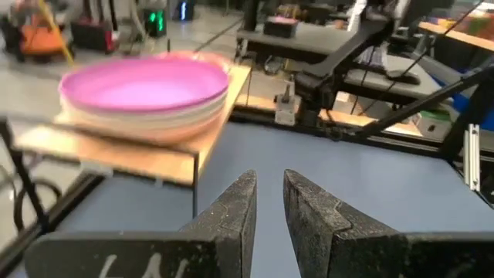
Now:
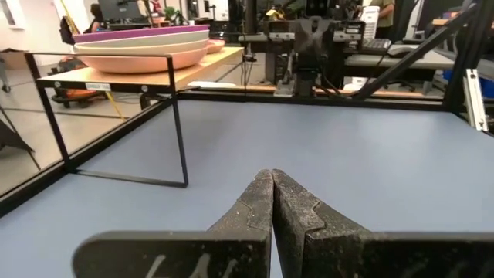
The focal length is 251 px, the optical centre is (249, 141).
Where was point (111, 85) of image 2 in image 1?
[114, 170]
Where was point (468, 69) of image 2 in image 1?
[471, 124]
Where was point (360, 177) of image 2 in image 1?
hidden
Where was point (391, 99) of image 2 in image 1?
[391, 138]
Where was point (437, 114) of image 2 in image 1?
[433, 161]
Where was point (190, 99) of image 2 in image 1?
hidden
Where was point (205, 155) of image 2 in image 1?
hidden
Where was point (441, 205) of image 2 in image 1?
out of view
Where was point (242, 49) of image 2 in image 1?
[249, 70]
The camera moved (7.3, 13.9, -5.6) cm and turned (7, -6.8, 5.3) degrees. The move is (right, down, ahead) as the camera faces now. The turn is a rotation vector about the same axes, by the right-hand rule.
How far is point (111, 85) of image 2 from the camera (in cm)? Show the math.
Same point in image 1: (114, 170)
Lens distortion: small
Without the rotation = (114, 170) rotated by (-7, 6.8, -5.3) degrees = (152, 210)
Parallax in y = 210 - 85 = 125 px
Pixels from centre = 210 - 141 = 69 px
Depth = (focal length * move down - pixels from centre * move ahead) / parallax = (251 * 13.9 - 69 * (-5.6)) / 125 = (3488.9 - (-386.4)) / 125 = 3875.3 / 125 = 31.0 cm
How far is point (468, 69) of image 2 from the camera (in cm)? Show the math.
Same point in image 1: (471, 124)
Lens distortion: small
Without the rotation = (471, 124) rotated by (-7, 6.8, -5.3) degrees = (527, 130)
Parallax in y = 130 - 69 = 61 px
Pixels from centre = 130 - 141 = -11 px
Depth = (focal length * move down - pixels from centre * move ahead) / parallax = (251 * 13.9 - (-11) * (-5.6)) / 61 = (3488.9 - 61.6) / 61 = 3427.3 / 61 = 56.2 cm
